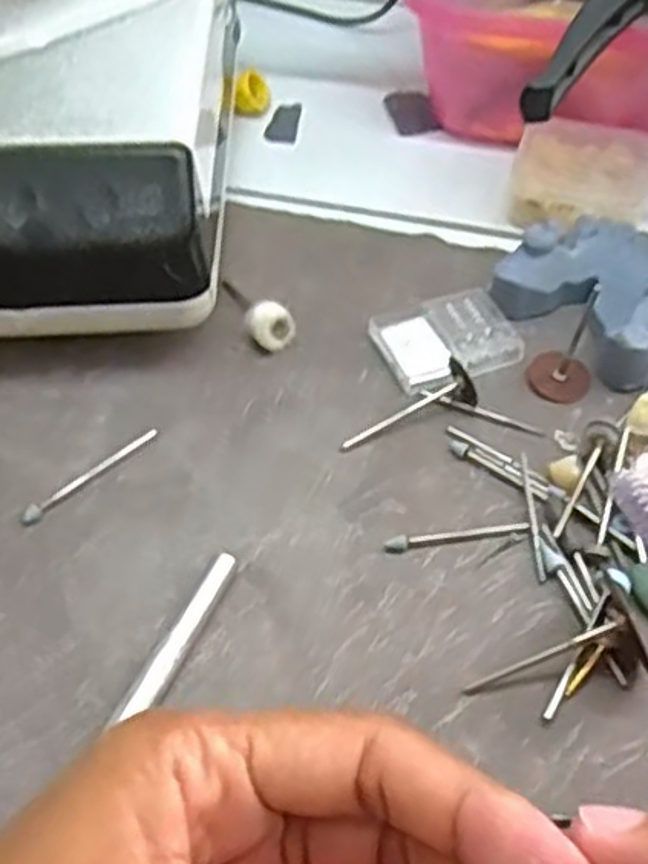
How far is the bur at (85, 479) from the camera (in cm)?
28.2
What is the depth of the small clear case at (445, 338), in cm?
32.5
